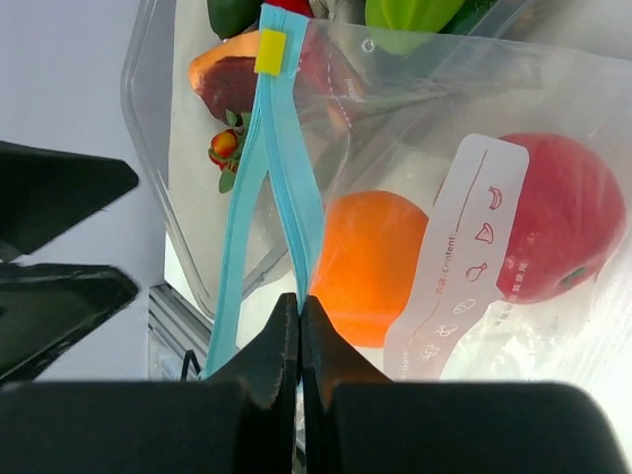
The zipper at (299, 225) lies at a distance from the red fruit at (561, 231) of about 13.5 cm.
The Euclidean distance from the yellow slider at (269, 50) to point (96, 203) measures 11.2 cm.
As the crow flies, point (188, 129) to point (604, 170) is 45.9 cm.
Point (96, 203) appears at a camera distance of 19.7 cm.
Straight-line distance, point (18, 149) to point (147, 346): 67.2 cm.
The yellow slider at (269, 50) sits 13.6 cm from the camera.
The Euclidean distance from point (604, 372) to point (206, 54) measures 44.1 cm.
